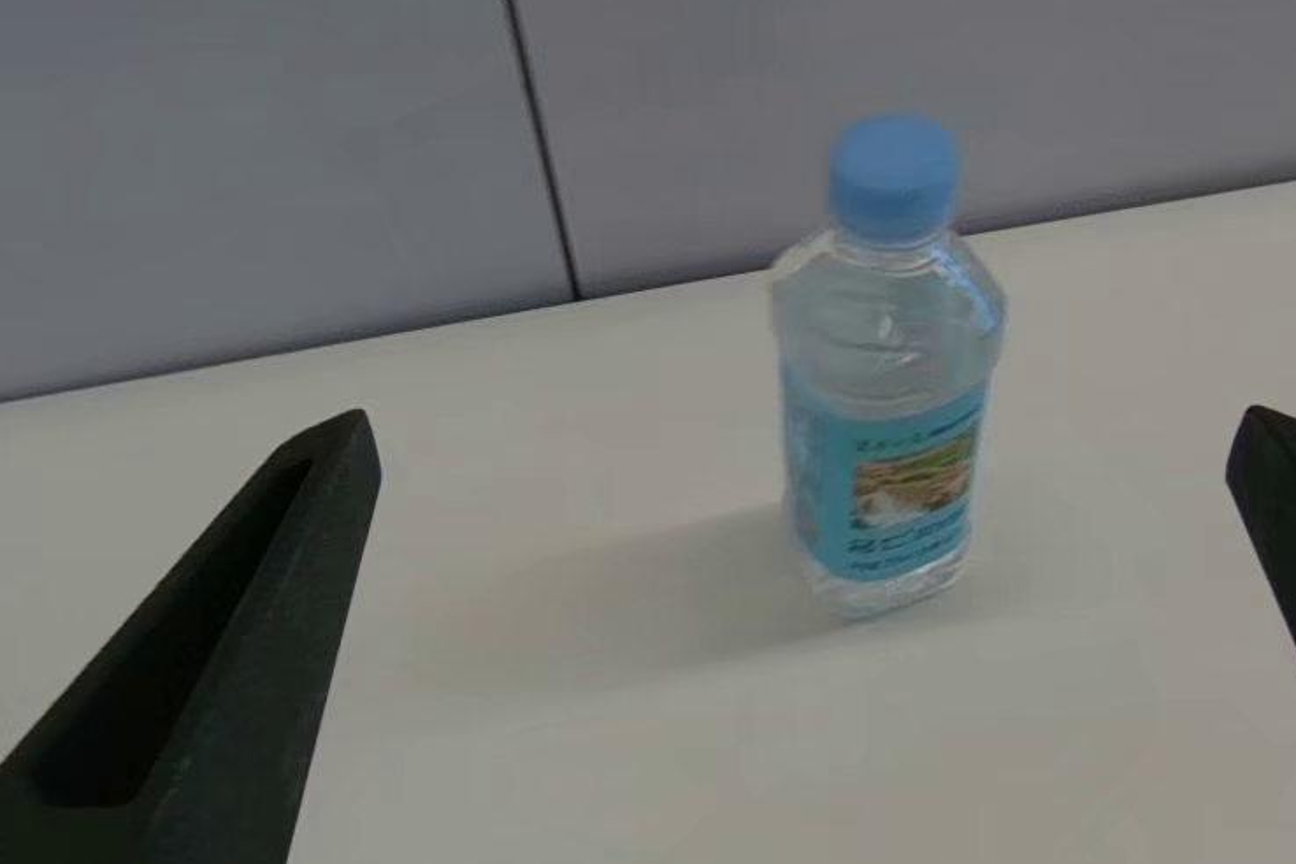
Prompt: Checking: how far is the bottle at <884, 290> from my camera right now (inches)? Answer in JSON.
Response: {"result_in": 11.7}

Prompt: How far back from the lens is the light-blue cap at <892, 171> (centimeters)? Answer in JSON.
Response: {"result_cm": 28.0}

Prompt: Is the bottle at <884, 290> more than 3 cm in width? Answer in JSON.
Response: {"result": true}

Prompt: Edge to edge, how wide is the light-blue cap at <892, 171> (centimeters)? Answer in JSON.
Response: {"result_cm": 3.1}

